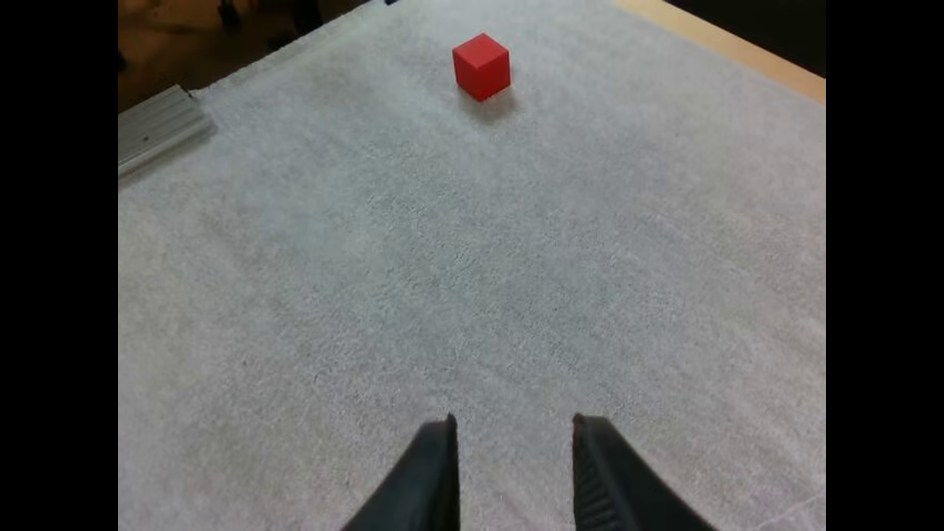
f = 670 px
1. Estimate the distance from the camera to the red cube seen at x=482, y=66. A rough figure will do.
about 63 centimeters
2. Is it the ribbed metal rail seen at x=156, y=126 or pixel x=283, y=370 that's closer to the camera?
pixel x=283, y=370
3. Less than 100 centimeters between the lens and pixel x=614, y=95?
yes
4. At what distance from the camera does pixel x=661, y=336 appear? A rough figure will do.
about 48 centimeters
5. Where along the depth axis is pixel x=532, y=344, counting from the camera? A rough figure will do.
about 49 centimeters
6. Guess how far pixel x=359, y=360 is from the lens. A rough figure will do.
about 49 centimeters
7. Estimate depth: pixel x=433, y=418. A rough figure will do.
about 46 centimeters
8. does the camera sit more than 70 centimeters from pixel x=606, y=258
no
